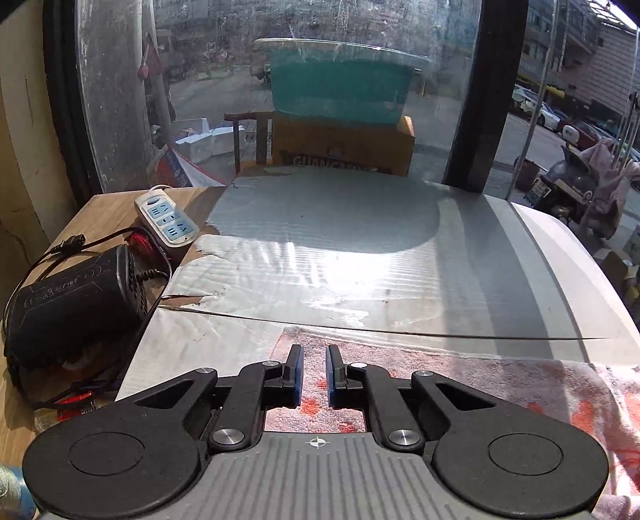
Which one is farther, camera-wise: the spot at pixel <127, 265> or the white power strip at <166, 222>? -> white power strip at <166, 222>
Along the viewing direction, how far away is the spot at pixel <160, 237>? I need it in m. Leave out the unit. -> 0.336
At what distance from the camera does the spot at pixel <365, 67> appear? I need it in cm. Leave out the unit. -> 39.7
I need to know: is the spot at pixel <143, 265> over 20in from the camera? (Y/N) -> N
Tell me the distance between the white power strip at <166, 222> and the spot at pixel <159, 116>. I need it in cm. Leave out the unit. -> 24.5
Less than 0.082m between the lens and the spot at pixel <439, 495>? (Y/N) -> Y
